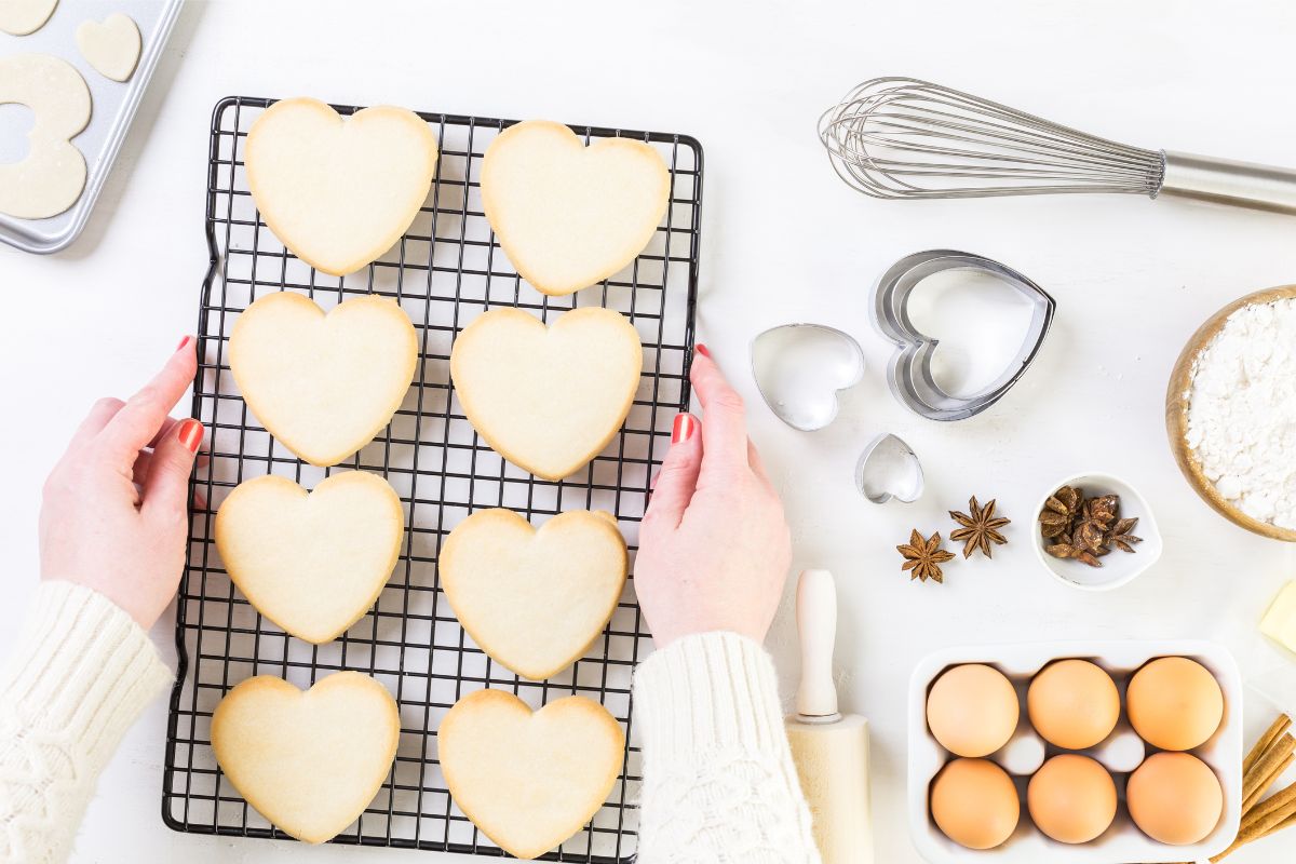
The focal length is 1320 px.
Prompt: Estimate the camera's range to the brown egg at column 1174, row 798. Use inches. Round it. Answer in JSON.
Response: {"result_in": 24}

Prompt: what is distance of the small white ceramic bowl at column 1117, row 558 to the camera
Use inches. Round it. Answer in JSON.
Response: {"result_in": 26}

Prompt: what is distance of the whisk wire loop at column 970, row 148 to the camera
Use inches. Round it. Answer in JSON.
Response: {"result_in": 27}

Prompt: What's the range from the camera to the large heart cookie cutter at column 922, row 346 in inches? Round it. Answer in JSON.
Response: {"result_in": 26}

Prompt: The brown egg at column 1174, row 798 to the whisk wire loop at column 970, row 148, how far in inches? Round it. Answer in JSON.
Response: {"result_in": 13}

